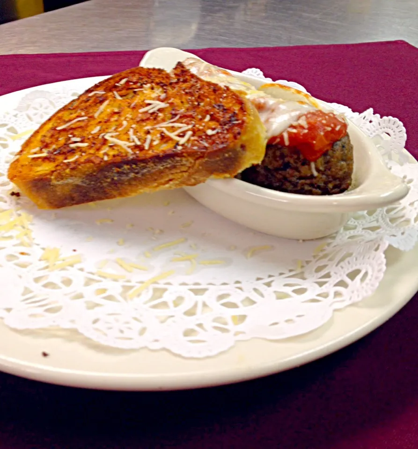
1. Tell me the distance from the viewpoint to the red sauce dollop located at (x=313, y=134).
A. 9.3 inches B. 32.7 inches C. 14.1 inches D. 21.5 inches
C. 14.1 inches
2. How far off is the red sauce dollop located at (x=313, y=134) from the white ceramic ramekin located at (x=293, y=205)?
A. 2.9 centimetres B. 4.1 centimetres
B. 4.1 centimetres
